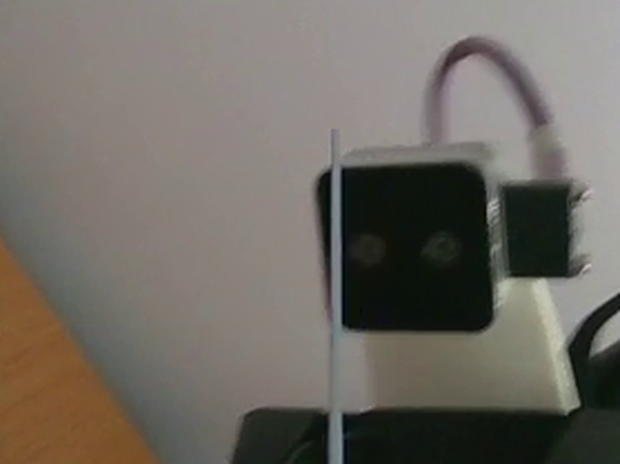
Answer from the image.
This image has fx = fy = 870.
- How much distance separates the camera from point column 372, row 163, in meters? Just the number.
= 0.20
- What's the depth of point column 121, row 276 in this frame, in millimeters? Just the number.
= 835
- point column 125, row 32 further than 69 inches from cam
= No
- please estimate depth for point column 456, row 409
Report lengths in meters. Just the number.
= 0.20
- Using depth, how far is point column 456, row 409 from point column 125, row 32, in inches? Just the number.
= 28
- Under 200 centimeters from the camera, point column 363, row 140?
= Yes
